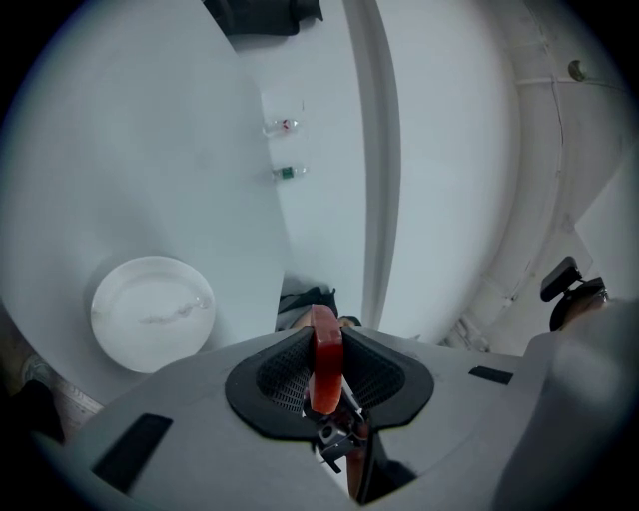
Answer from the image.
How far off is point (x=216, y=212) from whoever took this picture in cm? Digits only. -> 26.4
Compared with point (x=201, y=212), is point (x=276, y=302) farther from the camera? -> yes
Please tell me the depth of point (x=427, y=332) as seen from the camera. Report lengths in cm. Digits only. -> 185.3
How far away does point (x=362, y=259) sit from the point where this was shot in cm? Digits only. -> 120.8
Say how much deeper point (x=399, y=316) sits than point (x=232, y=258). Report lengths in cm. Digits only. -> 115.8
